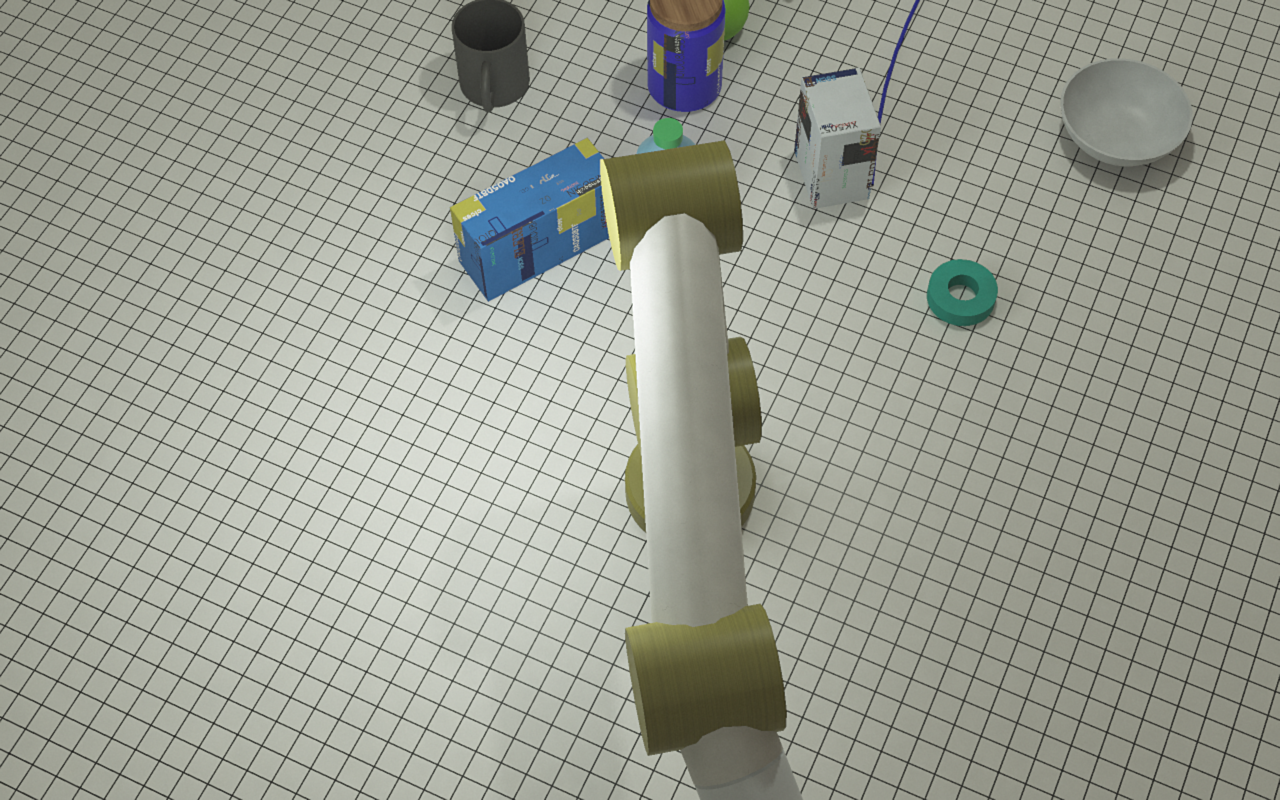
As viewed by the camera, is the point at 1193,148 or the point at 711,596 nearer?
the point at 711,596

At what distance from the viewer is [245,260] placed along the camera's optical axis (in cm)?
190.7

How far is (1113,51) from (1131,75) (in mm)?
71

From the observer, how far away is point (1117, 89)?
6.536ft

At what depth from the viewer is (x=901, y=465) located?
1773 millimetres

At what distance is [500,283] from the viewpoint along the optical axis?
73.32 inches

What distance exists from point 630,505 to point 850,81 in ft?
1.662

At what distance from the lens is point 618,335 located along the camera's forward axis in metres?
1.854

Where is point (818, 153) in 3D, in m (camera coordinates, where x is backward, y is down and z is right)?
(-1.857, -0.254, 0.184)

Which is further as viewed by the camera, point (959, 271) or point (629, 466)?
point (959, 271)

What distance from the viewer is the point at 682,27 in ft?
6.182

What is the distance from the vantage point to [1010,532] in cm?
173.5

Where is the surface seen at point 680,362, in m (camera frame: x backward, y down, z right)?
(-1.428, -0.030, 0.032)

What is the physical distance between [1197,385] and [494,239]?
72.4 cm

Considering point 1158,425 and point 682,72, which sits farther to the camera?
point 682,72

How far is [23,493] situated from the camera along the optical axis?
69.57 inches

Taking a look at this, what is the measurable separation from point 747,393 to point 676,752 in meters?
0.336
